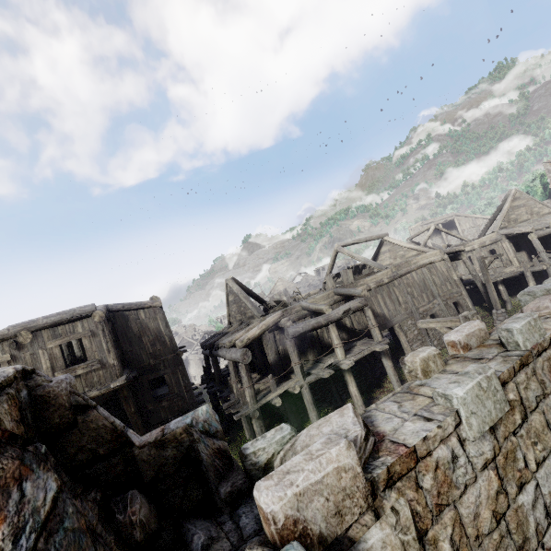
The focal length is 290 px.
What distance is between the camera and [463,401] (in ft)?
7.88

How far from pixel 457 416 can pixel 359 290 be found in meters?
12.9

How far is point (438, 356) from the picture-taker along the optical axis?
3.22m

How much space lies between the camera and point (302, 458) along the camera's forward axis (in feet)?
6.19

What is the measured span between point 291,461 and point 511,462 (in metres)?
2.15

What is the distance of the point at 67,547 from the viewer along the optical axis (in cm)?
107

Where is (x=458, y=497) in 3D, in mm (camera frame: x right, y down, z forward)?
(1394, 1691, 2216)

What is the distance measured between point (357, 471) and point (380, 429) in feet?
2.19

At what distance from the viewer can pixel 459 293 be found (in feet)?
66.4

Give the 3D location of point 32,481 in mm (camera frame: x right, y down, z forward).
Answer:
(-890, 759, 1110)

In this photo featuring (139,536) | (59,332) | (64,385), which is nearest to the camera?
(139,536)

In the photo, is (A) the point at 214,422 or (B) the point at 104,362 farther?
(B) the point at 104,362

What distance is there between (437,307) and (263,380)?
1242 centimetres

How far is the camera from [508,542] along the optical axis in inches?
92.1

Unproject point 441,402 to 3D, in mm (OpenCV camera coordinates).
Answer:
(1443, 1103, 2522)

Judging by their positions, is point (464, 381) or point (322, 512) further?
point (464, 381)

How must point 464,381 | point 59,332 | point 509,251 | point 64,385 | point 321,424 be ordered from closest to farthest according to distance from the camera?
point 64,385 → point 321,424 → point 464,381 → point 59,332 → point 509,251

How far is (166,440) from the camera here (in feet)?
7.05

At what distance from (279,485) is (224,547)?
51 cm

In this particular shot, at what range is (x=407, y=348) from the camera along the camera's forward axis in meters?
17.7

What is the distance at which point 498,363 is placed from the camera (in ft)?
9.75

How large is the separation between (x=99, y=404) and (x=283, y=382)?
750 cm

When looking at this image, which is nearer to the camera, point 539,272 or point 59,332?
point 59,332
